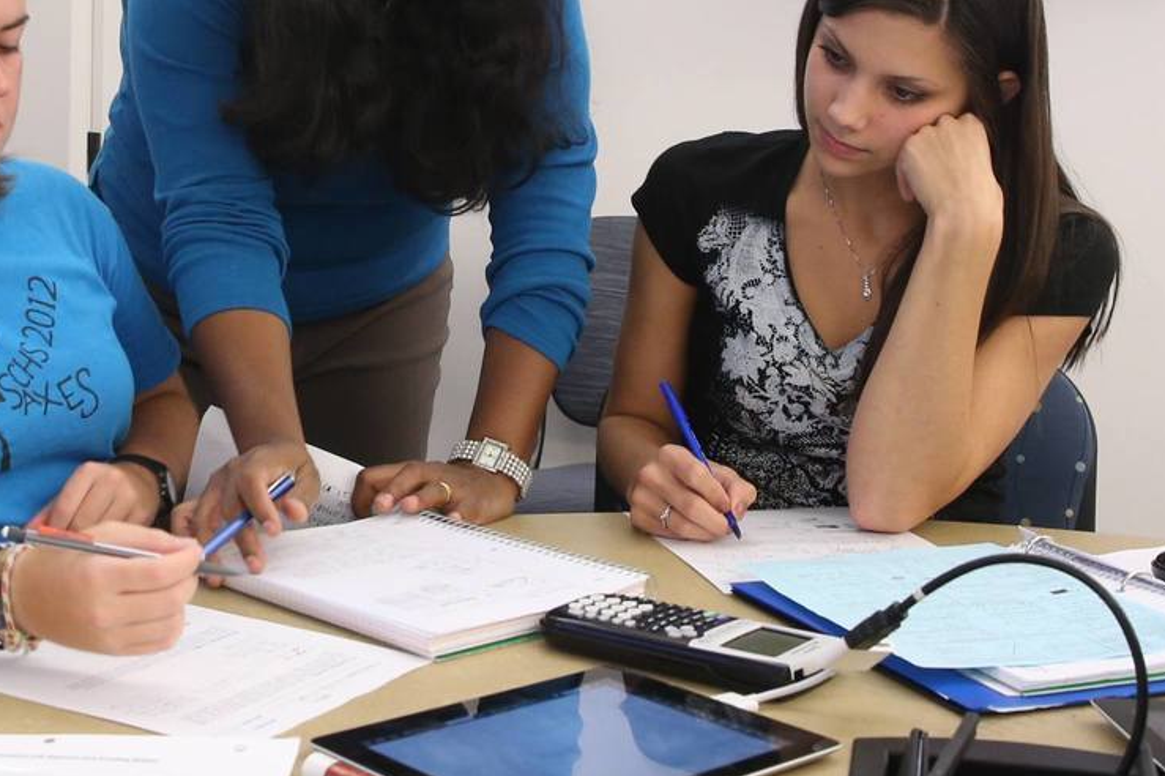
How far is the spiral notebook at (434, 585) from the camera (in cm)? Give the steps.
Edge pixels: (223, 564), (645, 582)
Actual span ≈ 31.6 cm
Apparent span = √((645 − 223)² + (582 − 564)²) = 422 px
Focal length ≈ 1940 px
Distance = focal length × actual span ÷ apparent span = 1940 × 31.6 ÷ 422 = 145.3 cm
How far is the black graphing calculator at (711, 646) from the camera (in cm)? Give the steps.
Edge pixels: (546, 614), (833, 675)
Actual span ≈ 19.4 cm
Apparent span = √((833 − 546)² + (675 − 614)²) = 293 px
Distance = focal length × actual span ÷ apparent span = 1940 × 19.4 ÷ 293 = 128.5 cm
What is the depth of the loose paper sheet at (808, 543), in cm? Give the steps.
Edge pixels: (661, 542), (928, 543)
Actual span ≈ 22.4 cm
Apparent span = √((928 − 661)² + (543 − 542)²) = 267 px
Distance = focal length × actual span ÷ apparent span = 1940 × 22.4 ÷ 267 = 162.8 cm
